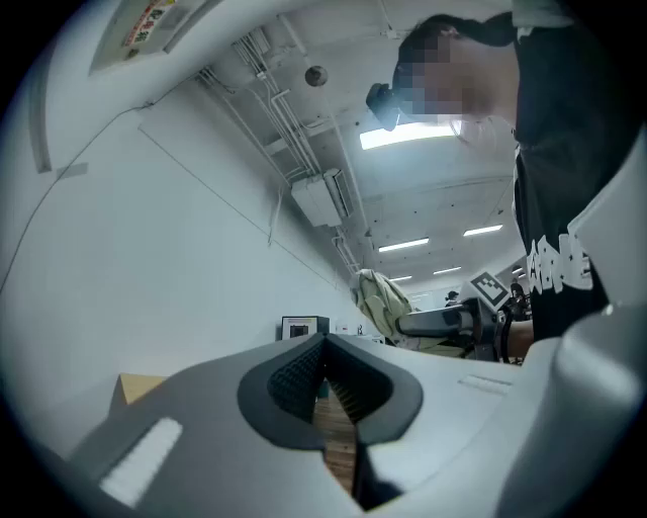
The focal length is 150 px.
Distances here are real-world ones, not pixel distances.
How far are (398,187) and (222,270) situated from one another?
3122 millimetres

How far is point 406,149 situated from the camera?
1.931 meters

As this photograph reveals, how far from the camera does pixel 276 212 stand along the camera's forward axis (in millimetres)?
1873

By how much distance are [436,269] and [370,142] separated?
6.668 meters

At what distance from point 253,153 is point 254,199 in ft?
2.273

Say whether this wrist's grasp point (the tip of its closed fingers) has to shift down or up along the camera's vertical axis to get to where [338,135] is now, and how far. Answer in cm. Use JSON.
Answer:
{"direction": "up", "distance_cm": 142.6}

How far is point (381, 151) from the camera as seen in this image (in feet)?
6.596

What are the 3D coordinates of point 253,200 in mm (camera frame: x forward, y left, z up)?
(1579, 786, 648)

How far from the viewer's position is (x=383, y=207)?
3.319 m

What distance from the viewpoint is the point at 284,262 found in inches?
77.99

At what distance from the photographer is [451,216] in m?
3.358

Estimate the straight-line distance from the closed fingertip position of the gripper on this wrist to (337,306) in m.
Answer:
3.760

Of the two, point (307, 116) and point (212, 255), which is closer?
point (212, 255)

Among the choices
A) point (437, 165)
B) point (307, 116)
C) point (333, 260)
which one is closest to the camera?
point (307, 116)

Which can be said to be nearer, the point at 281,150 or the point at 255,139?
the point at 255,139

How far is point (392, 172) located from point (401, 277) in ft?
17.170

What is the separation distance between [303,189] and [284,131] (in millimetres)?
795

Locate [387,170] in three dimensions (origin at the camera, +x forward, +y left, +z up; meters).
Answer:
(2.320, -1.126, 1.523)

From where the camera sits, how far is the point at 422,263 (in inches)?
232.24

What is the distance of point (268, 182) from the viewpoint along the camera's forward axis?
1.886 meters

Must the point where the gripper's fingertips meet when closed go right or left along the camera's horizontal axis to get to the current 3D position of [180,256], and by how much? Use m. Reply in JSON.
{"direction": "left", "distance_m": 0.959}

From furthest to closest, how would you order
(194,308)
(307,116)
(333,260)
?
(333,260)
(307,116)
(194,308)

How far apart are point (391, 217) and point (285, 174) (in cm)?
275.6

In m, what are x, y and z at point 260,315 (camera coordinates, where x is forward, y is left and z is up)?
(1.388, 0.614, -0.563)

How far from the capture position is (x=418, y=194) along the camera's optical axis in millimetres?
2897

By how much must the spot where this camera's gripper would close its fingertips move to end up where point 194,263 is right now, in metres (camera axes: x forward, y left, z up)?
(0.782, 0.913, 0.014)

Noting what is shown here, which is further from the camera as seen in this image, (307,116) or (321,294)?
(321,294)
